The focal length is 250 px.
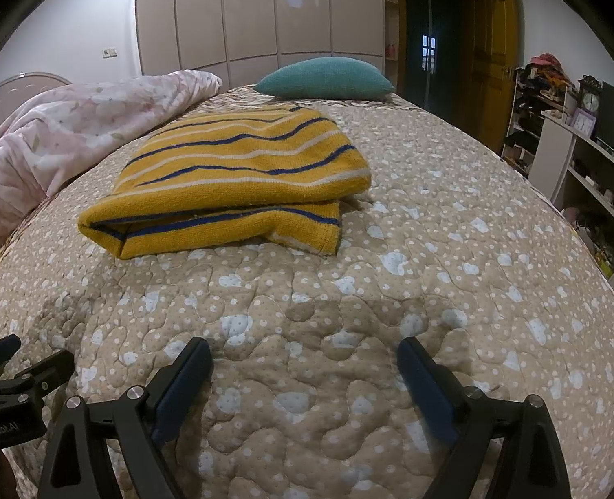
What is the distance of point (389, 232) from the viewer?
0.530ft

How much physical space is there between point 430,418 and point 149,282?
167mm

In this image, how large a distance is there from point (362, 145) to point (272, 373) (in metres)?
0.29

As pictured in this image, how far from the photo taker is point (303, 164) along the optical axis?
0.559ft

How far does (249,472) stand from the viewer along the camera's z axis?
2.53 inches

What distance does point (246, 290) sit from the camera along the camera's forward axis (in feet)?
0.43

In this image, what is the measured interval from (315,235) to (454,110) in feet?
10.87

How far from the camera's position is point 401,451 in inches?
2.67

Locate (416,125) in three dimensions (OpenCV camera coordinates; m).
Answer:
(0.207, -0.240, 0.403)

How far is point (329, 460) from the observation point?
0.07m

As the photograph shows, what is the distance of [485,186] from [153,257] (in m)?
0.32

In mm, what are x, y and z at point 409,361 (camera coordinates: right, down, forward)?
(42, 45, 88)

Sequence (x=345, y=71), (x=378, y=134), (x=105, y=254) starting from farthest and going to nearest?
(x=345, y=71)
(x=378, y=134)
(x=105, y=254)

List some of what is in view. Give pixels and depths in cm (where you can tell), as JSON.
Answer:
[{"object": "teal pillow", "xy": [324, 79], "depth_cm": 62.1}, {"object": "clock", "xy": [589, 99]}]

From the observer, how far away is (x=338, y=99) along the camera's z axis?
667mm

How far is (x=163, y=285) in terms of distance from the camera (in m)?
0.13

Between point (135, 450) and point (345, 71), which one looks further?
point (345, 71)

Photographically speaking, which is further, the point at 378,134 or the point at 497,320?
the point at 378,134
